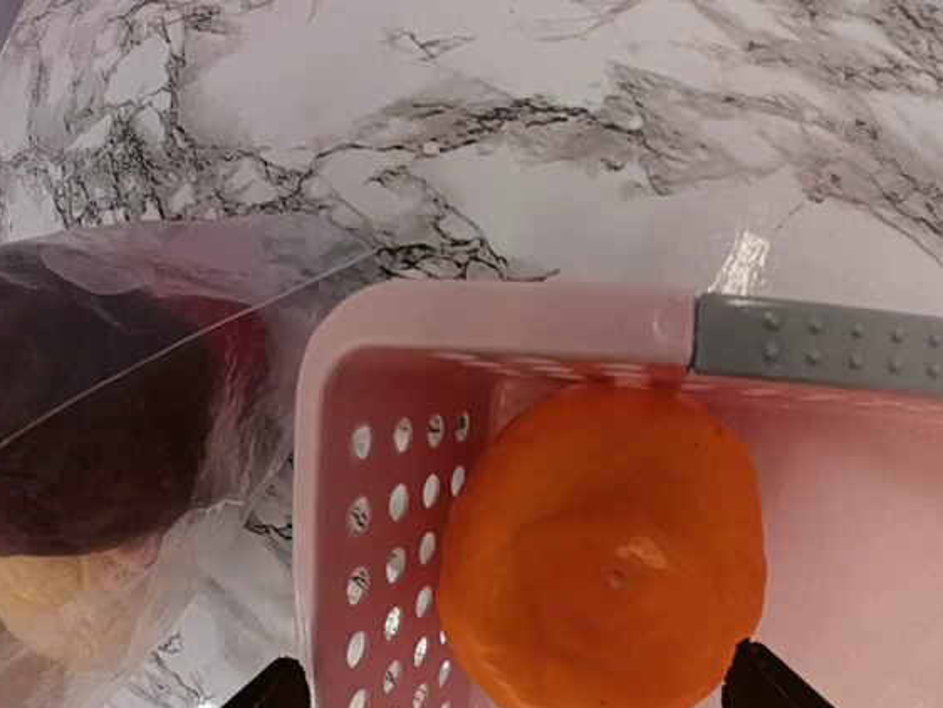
Answer left or right: which side of the hand is the round orange toy fruit at pixel (601, 579) on in the photo?
Answer: Right
Is the straight-line separation between the pink slatted plastic basket at pixel (487, 319) and the gripper's fingertips at most 9cm?
Answer: Yes
Compared to the round orange toy fruit at pixel (601, 579), which way vertically is the pink slatted plastic basket at pixel (487, 319) in the image, down or up?
Answer: Up
